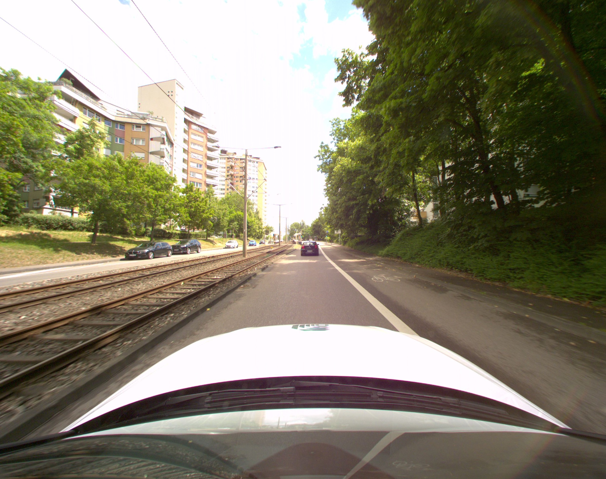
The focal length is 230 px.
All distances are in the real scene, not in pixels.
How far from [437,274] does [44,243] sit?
25889mm

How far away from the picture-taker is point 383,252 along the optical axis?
1798 centimetres

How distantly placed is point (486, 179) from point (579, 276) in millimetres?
3901

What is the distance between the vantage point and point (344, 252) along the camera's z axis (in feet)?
87.8

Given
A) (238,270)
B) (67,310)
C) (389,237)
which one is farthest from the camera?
(389,237)

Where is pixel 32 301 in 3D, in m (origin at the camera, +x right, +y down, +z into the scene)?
(-6.74, 1.54, 5.57)

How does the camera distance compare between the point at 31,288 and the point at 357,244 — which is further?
the point at 357,244

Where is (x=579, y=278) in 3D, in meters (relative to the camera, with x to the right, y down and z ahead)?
(6.12, 0.90, 5.10)

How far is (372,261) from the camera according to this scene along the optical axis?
15.0 meters

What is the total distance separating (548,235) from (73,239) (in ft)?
114

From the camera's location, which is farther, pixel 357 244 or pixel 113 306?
pixel 357 244

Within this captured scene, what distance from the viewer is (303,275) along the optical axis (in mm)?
9555

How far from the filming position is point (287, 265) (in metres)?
13.3

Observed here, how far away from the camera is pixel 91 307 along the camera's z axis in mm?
4892

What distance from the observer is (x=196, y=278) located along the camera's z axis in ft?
31.1

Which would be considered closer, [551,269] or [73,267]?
[551,269]

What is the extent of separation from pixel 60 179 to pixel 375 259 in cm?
2598

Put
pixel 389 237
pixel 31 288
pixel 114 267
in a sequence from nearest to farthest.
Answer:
pixel 31 288
pixel 114 267
pixel 389 237

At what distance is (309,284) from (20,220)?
29.2m

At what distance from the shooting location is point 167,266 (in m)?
13.3

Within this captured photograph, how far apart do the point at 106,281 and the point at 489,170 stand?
47.5 feet

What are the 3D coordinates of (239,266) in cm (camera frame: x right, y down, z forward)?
(-415, 172, 1402)

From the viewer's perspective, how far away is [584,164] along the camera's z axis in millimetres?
7846
